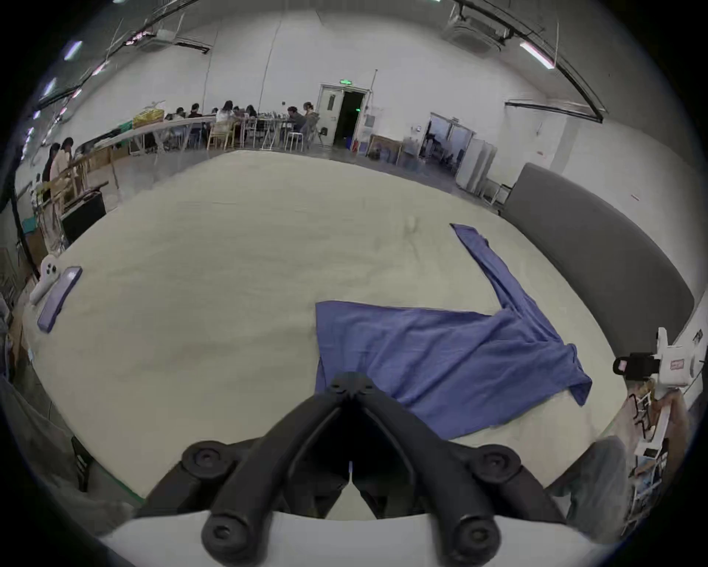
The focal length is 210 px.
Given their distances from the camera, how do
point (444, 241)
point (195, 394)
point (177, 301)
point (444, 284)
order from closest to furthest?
point (195, 394)
point (177, 301)
point (444, 284)
point (444, 241)

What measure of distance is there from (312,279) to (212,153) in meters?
5.145

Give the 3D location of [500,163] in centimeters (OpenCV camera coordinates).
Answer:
(547.5, -454.7, 574.5)

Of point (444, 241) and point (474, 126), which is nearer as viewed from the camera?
point (444, 241)

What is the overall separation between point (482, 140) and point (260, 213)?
7316mm

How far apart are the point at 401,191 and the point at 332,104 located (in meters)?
6.790

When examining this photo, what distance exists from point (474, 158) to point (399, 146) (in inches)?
97.55

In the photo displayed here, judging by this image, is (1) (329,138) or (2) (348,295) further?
(1) (329,138)

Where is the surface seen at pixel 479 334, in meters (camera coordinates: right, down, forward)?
(0.213, 0.086, 0.309)

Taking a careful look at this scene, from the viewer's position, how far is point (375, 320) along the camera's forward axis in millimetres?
299

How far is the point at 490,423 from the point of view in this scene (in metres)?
0.205

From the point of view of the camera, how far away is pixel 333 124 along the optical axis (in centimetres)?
548.9

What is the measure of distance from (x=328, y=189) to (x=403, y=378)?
2.173 feet

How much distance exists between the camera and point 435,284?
40.5 cm

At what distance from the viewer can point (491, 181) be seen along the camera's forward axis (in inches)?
212.47

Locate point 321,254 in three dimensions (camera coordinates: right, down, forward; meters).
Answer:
(-0.062, -0.057, 0.391)

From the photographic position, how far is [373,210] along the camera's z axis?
62.4cm

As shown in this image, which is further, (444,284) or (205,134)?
(205,134)

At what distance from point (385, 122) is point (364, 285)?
23.938 feet

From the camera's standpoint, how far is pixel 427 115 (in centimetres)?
509.2

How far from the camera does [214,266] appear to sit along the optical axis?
11.93 inches

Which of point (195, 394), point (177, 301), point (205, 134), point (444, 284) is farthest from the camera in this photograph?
point (205, 134)

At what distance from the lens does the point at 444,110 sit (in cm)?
487.9
